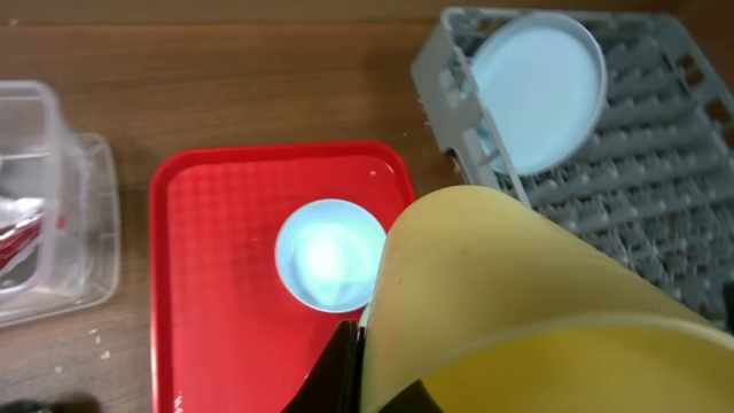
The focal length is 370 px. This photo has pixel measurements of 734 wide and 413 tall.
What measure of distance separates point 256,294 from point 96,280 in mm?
150

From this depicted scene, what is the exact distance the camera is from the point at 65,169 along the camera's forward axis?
0.316 m

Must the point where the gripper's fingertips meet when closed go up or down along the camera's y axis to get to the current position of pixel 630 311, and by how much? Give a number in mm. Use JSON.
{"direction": "up", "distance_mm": 19}

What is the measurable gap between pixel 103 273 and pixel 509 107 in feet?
1.600

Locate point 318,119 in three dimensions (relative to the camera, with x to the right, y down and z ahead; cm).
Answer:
(-6.7, -11.7, 49.8)

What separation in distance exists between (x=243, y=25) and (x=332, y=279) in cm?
38.3

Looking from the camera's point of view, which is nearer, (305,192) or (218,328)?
(218,328)

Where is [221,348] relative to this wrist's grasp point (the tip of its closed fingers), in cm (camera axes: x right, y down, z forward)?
(-14.3, 10.5, 27.0)

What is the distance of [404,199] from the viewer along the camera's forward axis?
477 mm

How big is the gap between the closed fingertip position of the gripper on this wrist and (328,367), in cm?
2.9

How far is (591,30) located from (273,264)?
63.7 cm

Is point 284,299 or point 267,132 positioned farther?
point 267,132

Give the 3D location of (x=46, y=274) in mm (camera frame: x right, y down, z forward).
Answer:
(-234, 49, 268)

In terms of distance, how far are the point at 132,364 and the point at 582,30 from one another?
56.1cm

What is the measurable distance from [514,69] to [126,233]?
0.484 metres

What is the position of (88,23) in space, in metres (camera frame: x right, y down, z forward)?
(-0.354, -0.233, 0.467)

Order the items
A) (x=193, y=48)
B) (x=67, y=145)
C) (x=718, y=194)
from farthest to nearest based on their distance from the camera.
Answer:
(x=718, y=194), (x=193, y=48), (x=67, y=145)

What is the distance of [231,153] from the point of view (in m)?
0.434

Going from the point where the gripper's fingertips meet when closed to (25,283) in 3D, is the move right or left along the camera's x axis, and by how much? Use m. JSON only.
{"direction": "left", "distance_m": 0.241}

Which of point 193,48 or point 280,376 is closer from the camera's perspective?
point 280,376

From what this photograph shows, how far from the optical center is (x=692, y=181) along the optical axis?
24.41 inches

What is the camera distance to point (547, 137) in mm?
425

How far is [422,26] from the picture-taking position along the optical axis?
62.0 cm

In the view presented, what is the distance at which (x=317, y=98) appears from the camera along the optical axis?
1.679 feet

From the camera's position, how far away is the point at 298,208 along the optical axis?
17.30 inches

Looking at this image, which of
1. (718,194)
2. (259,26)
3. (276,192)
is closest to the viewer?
(276,192)

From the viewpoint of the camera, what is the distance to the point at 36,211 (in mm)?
329
